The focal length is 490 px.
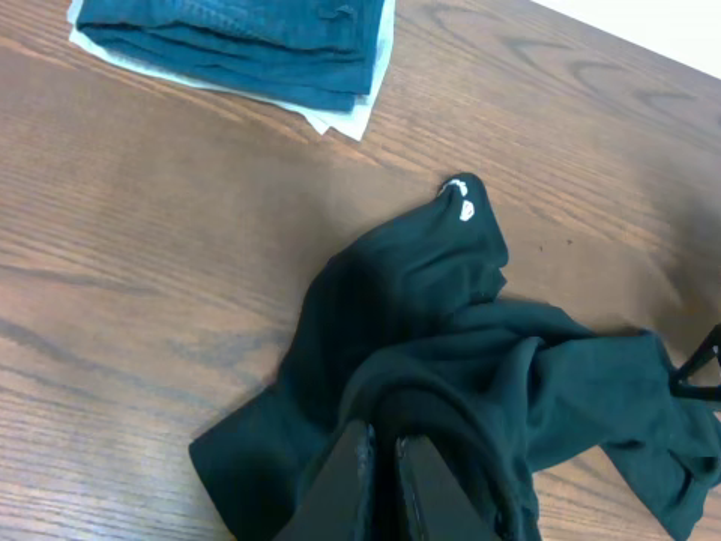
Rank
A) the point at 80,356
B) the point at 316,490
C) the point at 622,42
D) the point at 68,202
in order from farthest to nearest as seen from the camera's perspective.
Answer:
the point at 622,42 > the point at 68,202 > the point at 80,356 > the point at 316,490

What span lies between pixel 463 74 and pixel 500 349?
331 mm

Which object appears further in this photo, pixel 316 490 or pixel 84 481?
pixel 84 481

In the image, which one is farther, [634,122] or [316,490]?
[634,122]

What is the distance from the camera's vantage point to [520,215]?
503 millimetres

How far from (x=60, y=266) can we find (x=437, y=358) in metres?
0.301

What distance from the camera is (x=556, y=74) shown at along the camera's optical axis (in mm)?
600

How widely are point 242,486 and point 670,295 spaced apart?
47.0cm

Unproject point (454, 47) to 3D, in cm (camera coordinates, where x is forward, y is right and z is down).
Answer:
(57.3, 11.2, -26.5)

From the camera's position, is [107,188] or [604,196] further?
[604,196]

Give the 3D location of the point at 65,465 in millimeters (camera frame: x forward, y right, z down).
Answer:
(335, -197, 131)

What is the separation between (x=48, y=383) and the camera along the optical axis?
1.148 ft

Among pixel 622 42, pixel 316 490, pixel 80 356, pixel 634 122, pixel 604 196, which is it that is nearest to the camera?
pixel 316 490

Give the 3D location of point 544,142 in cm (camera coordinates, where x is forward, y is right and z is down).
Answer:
(55.2, 21.3, -14.8)

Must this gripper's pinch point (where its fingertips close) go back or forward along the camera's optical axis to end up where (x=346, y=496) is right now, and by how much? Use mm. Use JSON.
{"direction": "back", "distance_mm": 30}

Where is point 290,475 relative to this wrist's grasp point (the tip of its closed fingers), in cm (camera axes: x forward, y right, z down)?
(26.6, -5.5, 11.7)

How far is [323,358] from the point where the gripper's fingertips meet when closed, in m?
0.299

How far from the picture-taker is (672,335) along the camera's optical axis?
0.493 m

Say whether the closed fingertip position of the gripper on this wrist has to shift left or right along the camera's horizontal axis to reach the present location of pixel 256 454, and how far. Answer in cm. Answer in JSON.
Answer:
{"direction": "left", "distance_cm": 8.0}

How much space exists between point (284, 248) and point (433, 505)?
0.377 m

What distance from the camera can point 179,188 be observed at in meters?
0.427

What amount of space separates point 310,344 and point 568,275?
27.7cm

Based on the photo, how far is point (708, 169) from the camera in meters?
0.606

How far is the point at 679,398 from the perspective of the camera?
1.418 feet

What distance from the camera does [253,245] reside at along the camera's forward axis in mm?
423

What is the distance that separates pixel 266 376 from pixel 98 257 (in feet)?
0.527

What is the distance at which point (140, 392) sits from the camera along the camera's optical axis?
36.1cm
